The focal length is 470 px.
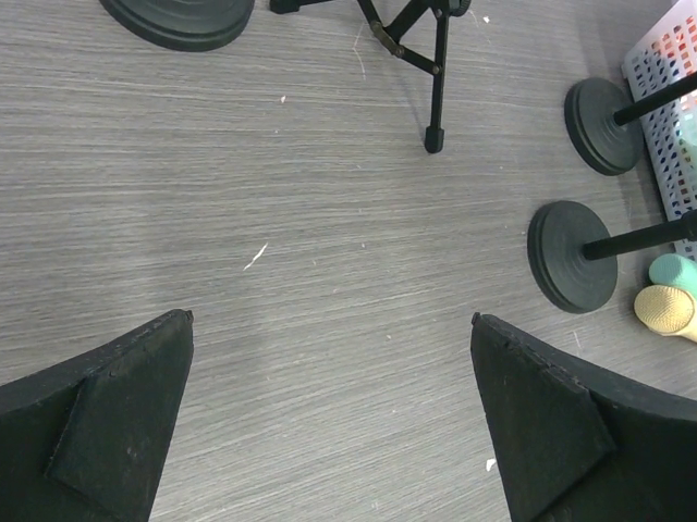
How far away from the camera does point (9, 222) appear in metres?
0.252

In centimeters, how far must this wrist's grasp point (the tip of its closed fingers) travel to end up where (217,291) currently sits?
16.7

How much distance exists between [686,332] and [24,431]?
0.568 metres

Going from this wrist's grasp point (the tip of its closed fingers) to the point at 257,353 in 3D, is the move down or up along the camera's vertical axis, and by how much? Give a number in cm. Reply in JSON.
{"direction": "down", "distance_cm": 4.1}

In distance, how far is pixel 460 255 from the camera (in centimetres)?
39.7

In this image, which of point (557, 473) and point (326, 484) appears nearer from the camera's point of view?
point (557, 473)

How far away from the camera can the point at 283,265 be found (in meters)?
0.321

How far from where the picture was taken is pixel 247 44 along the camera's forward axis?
34.5 centimetres

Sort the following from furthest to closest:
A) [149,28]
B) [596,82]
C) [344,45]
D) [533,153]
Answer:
[596,82] > [533,153] > [344,45] > [149,28]

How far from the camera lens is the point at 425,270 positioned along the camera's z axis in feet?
1.236

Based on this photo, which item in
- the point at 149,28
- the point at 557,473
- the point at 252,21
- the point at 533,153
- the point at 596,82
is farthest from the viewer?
the point at 596,82

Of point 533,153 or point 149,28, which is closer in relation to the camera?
point 149,28

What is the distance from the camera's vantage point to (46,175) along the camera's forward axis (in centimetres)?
26.5

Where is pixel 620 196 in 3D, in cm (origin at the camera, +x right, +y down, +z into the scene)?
(30.0, -7.1, 52.2)

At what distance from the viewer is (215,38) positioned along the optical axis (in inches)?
12.63

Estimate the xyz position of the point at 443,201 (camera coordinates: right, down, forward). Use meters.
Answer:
(0.081, -0.050, 0.401)

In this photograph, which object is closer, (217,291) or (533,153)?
(217,291)

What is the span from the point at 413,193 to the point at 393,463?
207 millimetres

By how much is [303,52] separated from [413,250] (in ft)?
0.581

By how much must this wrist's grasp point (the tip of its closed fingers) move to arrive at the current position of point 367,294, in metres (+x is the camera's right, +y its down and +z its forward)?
(0.020, 0.006, 0.198)

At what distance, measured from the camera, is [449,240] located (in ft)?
1.293

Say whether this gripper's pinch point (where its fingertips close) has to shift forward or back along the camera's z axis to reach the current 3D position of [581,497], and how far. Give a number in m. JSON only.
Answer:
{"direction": "back", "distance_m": 0.067}

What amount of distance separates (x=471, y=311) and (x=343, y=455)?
6.16 inches

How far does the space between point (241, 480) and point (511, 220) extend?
1.029 feet

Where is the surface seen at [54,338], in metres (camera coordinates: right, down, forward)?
(-0.160, 0.042, 0.250)

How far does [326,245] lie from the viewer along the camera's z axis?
0.340 metres

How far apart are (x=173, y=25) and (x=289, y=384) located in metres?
0.247
